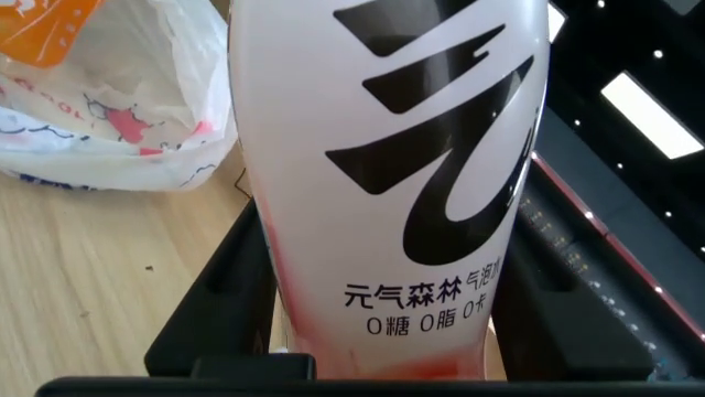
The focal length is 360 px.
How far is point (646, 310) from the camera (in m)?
1.705
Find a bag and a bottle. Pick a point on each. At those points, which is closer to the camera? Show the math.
Bag: pixel (118, 121), depth ≈ 33.5 cm
Bottle: pixel (390, 87), depth ≈ 5.6 cm
Depths: 5.6 < 33.5
Answer: bottle
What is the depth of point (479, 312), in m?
0.084
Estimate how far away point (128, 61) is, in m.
0.370
